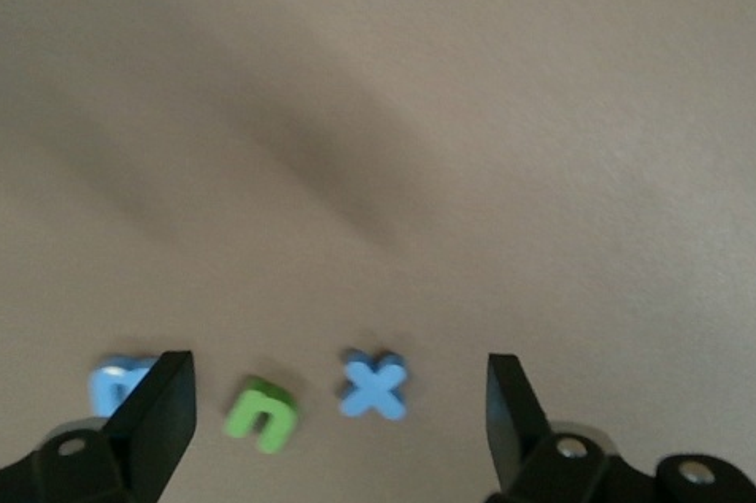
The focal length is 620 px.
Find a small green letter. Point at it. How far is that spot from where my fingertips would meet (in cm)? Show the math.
Where the fingertips would meet: at (339, 398), depth: about 16.4 cm
Small green letter: at (262, 397), depth: about 23.6 cm
Ahead = object depth - fingertip depth = 23.6 - 16.4 = 7.2 cm
Right of the fingertips: about -3.4 cm
Down from the fingertips: about 2.7 cm
Distance = sqrt(ahead^2 + right^2 + down^2) = sqrt(7.2^2 + (-3.4)^2 + 2.7^2) = 8.4 cm
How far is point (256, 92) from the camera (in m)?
0.215
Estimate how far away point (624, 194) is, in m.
0.220
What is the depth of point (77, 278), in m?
0.235
